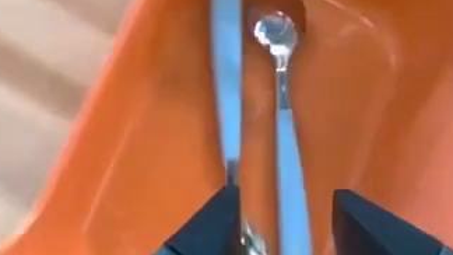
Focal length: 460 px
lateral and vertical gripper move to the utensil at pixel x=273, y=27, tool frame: left by 0.2 cm / up by 2.3 cm
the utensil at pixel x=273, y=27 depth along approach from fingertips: 13.6 cm
